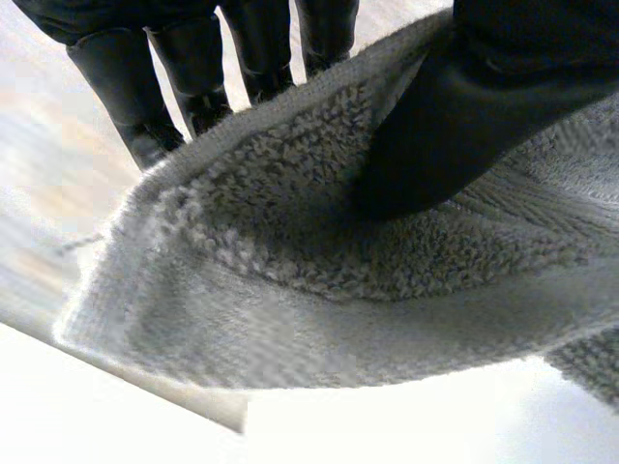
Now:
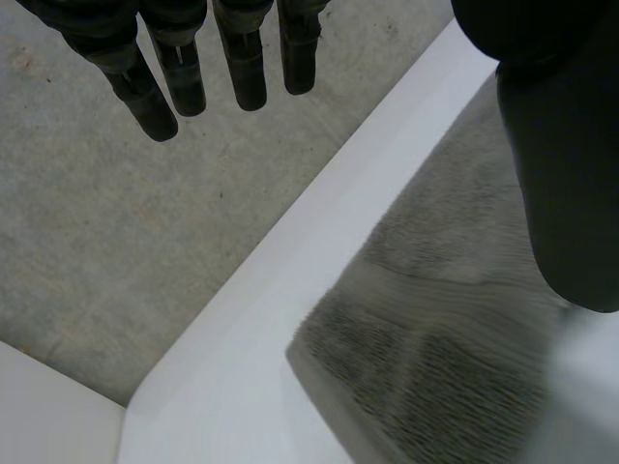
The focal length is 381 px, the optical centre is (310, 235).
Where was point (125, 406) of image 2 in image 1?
[239, 432]
